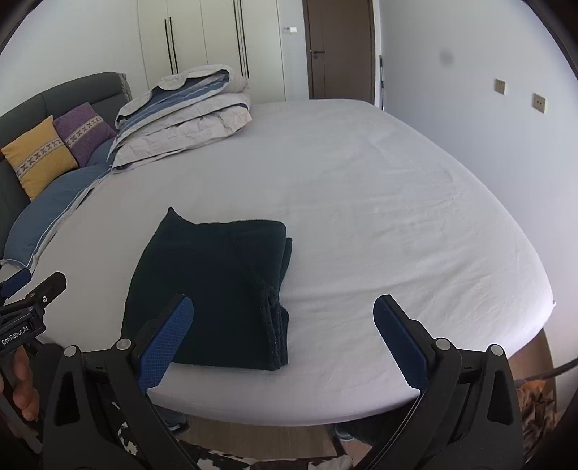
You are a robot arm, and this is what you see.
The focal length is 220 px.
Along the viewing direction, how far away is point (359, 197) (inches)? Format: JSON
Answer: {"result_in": 18.4}
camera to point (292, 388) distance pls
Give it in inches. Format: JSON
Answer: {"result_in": 8.2}
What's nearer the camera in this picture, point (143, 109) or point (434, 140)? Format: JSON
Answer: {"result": "point (143, 109)"}
